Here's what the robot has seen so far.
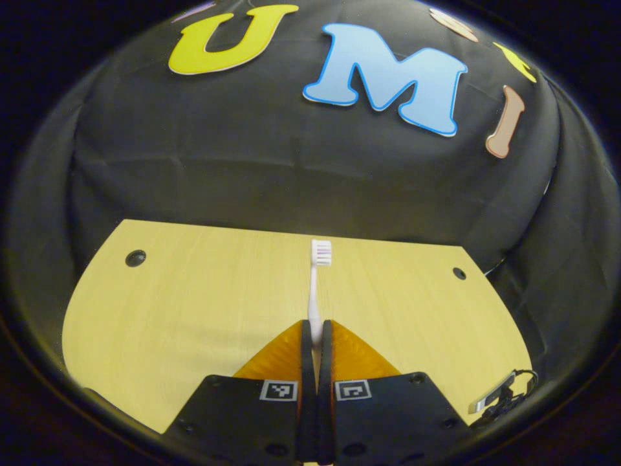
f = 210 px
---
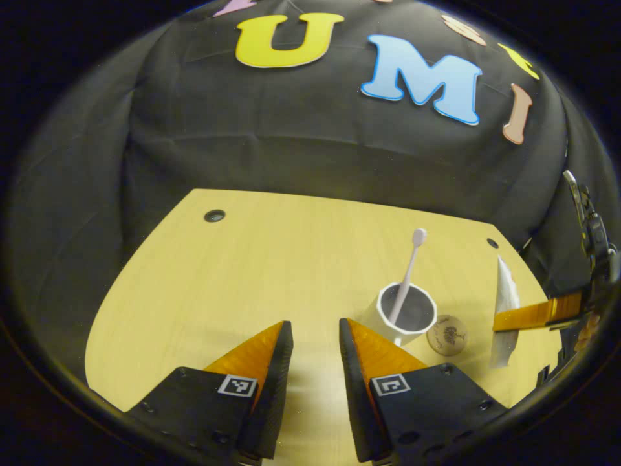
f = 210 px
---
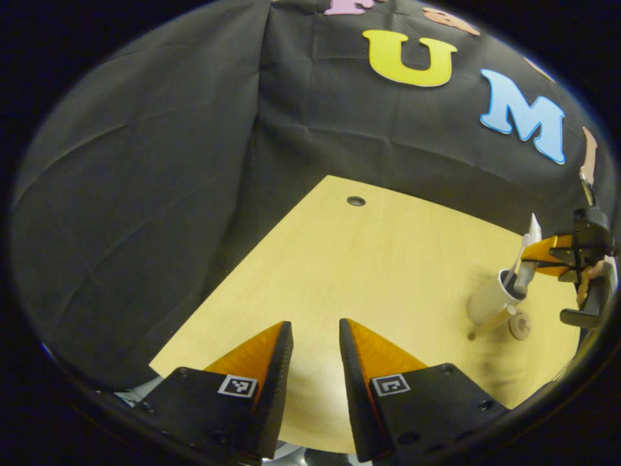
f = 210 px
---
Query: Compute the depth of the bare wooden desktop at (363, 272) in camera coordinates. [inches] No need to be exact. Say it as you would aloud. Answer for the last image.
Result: sixteen inches
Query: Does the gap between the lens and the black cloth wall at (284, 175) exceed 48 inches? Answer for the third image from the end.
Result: no
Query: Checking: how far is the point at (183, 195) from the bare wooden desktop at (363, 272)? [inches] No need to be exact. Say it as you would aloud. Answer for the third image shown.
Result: twenty-six inches
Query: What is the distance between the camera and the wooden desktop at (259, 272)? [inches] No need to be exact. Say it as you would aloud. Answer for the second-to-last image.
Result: fifteen inches
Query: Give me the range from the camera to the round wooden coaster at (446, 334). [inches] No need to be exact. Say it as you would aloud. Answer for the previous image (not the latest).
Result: eleven inches
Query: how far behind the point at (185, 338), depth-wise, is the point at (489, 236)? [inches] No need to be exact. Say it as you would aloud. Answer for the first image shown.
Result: thirteen inches
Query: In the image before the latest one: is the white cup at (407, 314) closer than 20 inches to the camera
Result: yes
